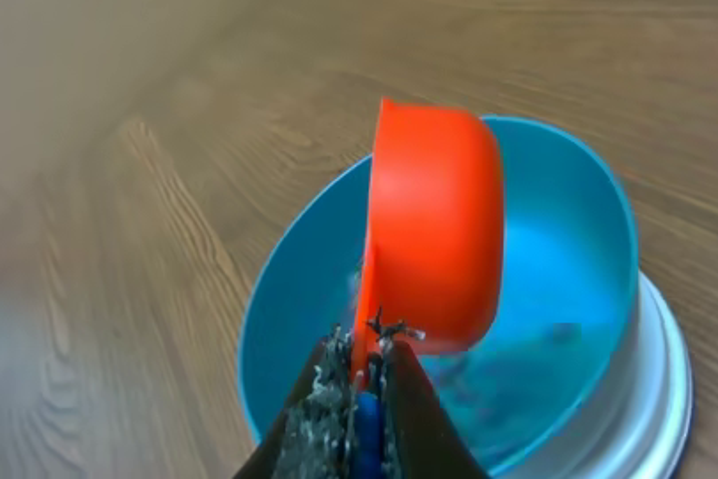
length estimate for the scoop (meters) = 0.057
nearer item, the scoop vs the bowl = scoop
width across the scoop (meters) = 0.030
